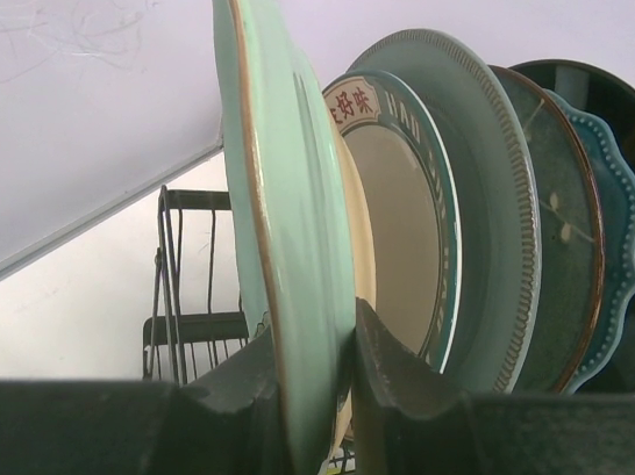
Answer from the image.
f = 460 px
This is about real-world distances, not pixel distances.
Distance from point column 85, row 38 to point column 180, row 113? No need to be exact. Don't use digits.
eight inches
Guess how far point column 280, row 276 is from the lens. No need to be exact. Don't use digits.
four inches
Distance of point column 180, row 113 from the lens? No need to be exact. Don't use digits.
twenty-eight inches
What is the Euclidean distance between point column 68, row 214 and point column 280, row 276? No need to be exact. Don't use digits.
twenty-four inches
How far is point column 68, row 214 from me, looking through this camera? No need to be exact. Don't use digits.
twenty-four inches
